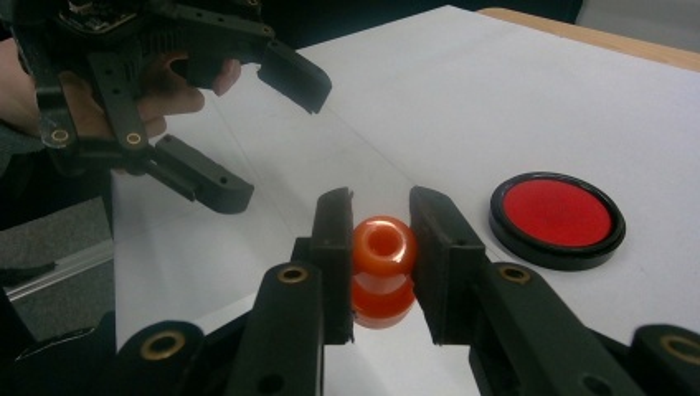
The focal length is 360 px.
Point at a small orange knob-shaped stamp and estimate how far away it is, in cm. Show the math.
Pixel: (385, 248)
Endpoints: (382, 327), (386, 217)
Size in the image = √((386 - 382)² + (327 - 217)²) = 110 px
True size ≈ 3.0 cm
Depth = focal length · true size / size in the image = 360 · 3.0 / 110 = 9.8 cm
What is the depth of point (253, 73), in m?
0.433
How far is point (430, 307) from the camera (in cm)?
8.1
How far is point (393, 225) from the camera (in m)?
0.094
